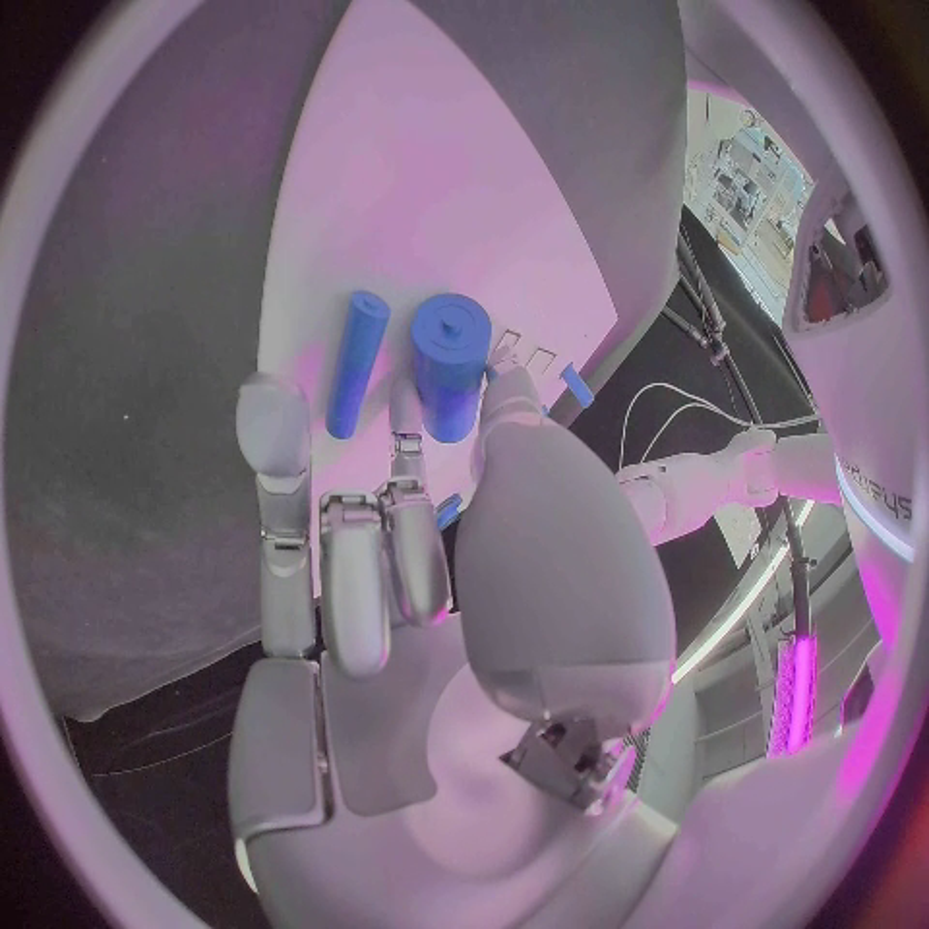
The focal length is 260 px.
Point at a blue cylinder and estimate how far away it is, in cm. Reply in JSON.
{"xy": [366, 320], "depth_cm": 7.5}
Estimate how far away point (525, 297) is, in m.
0.14
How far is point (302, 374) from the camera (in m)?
0.09
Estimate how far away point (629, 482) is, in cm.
35.4
